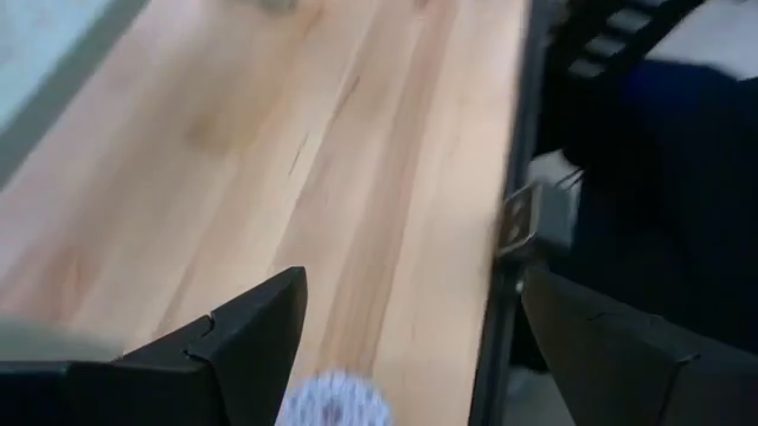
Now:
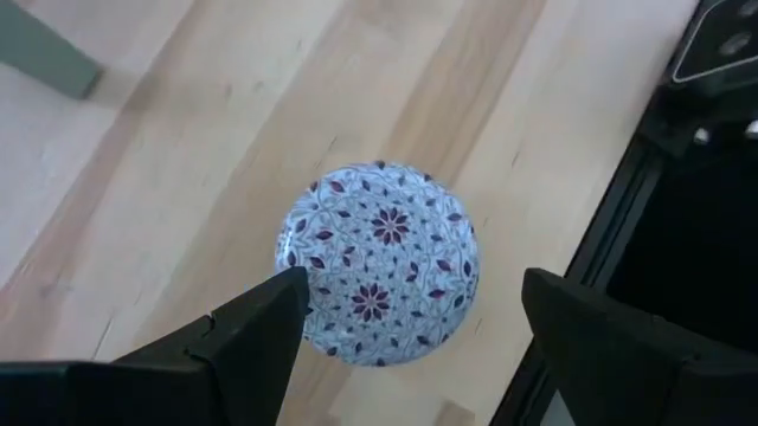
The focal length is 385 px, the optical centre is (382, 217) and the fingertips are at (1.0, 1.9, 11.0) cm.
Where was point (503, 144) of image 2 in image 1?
[401, 322]
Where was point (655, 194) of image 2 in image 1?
[515, 328]
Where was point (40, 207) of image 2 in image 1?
out of view
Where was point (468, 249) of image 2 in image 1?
[382, 414]
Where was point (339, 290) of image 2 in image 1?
out of view
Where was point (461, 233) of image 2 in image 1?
[375, 404]
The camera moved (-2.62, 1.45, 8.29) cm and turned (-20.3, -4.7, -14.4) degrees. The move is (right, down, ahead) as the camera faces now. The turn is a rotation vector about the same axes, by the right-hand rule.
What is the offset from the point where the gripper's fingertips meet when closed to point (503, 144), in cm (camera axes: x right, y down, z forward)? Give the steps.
In image 1: (401, 322)
Lens distortion: small
With the camera's turn undone = (401, 322) rotated by (20.3, 4.7, 14.4) degrees = (423, 190)
Disparity in x = 423 - 503 = -80 px
Pixels from centre = 423 - 382 = 41 px
Depth = (focal length * move right - pixels from centre * move ahead) / disparity = (385 * (-2.62) - 41 * 8.29) / (-80) = (-1008.7 - 339.89) / (-80) = -1348.59 / (-80) = 16.9 cm
Right of the camera = (x - centre x) * depth / focal length = (503 - 382) * 16.9 / 385 = 5.3 cm
Down from the camera = (y - centre y) * depth / focal length = (144 - 217) * 16.9 / 385 = -3.2 cm
Offset = (right, down, depth) - fingertips = (5.3, -3.2, 16.9) - (1.0, 1.9, 11.0) = (4.3, -5.1, 5.9) cm
Would closing now pinch that exact spot? no
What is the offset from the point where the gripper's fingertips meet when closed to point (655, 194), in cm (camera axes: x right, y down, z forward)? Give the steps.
In image 1: (515, 328)
Lens distortion: small
With the camera's turn undone = (515, 328) rotated by (20.3, 4.7, 14.4) degrees = (529, 224)
Disparity in x = 529 - 655 = -126 px
Pixels from centre = 529 - 382 = 147 px
Depth = (focal length * move right - pixels from centre * move ahead) / disparity = (385 * (-2.62) - 147 * 8.29) / (-126) = (-1008.7 - 1218.63) / (-126) = -2227.33 / (-126) = 17.7 cm
Right of the camera ≈ 12.7 cm
Down from the camera ≈ -1.1 cm
Offset = (right, down, depth) - fingertips = (12.7, -1.1, 17.7) - (1.0, 1.9, 11.0) = (11.7, -3.0, 6.7) cm
Would closing now pinch that exact spot? no
